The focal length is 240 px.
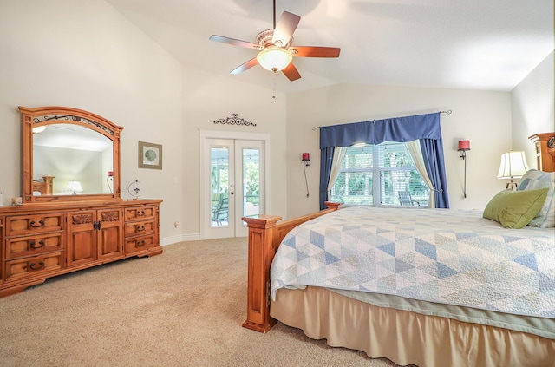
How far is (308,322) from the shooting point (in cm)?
153

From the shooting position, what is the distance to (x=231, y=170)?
4.78 metres

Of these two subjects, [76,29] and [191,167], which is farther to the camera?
[191,167]

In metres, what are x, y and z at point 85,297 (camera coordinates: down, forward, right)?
(1.02, 2.19, -1.72)

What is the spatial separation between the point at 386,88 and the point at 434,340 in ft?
12.9

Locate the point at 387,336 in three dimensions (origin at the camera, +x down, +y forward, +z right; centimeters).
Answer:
(85, 136, 61)

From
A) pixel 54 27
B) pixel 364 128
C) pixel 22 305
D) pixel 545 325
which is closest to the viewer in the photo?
pixel 545 325

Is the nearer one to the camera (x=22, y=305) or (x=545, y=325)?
(x=545, y=325)

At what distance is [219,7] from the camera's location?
111 inches

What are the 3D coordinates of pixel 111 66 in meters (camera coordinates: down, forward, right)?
(-1.65, 3.44, -2.33)

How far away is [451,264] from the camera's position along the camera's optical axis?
1.24 m

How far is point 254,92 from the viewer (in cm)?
491

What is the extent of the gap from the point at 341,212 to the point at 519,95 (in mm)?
2980

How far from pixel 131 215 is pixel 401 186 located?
4165 millimetres

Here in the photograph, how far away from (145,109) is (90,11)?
132cm

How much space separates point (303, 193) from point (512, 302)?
3.84 m

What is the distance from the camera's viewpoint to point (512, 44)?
7.97 feet

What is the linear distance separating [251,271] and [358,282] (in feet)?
2.27

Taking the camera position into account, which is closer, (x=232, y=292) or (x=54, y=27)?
(x=232, y=292)

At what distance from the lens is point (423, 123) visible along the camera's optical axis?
3875mm

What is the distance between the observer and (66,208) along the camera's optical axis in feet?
8.57

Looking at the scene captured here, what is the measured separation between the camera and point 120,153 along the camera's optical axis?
3.53 m

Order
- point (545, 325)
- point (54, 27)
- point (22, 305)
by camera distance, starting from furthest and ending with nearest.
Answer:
point (54, 27) → point (22, 305) → point (545, 325)
